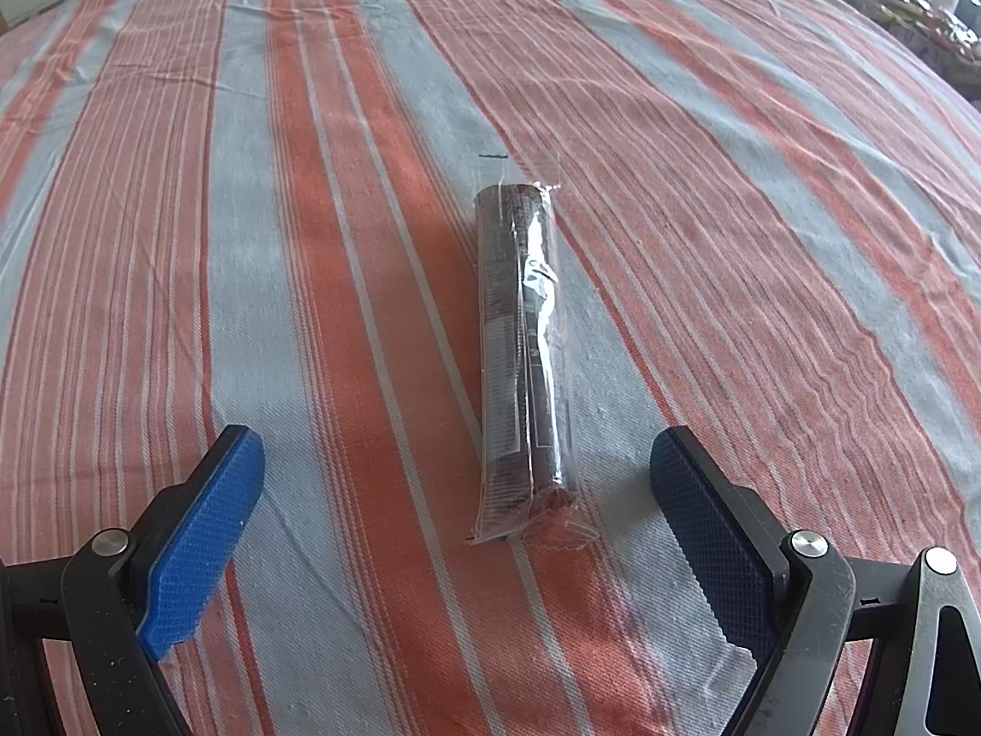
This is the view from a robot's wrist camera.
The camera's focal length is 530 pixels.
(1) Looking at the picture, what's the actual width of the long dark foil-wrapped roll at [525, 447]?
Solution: Approx. 1.8 centimetres
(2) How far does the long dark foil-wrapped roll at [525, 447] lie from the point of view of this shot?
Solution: Approx. 10.0 centimetres
